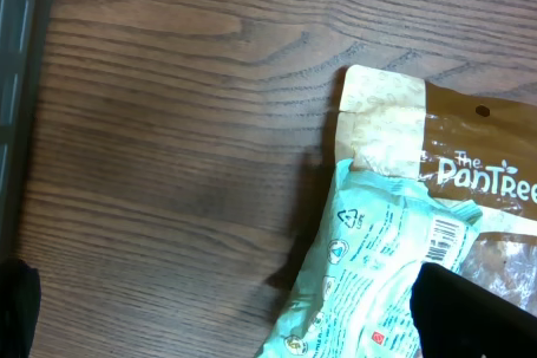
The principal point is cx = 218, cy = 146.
Give me the position of the teal packet, taking the gripper's closed fingertip point as the reference, in cm along the camera axes (x right, y forward, z up).
(8.1, 8.5, -0.7)

Determine the 3D coordinates of the PanTree pouch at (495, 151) in the camera frame, defined as x right, y forward, z up, and express them in cm.
(14.3, 19.6, -0.3)

